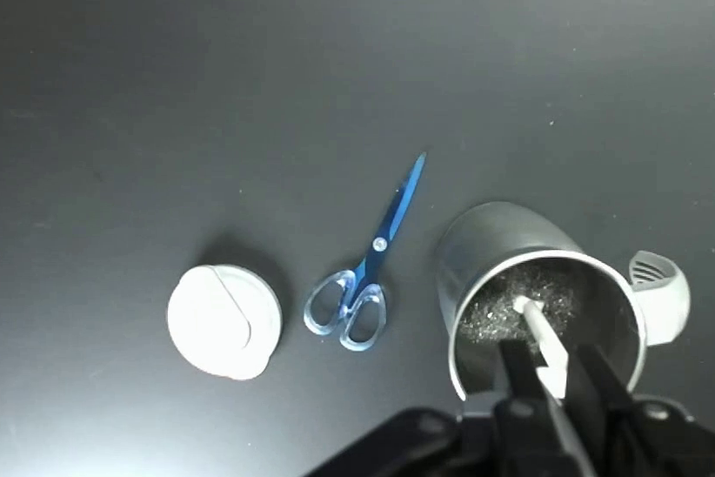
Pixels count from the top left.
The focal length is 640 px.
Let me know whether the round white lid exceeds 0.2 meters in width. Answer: no
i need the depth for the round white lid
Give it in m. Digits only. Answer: 0.49
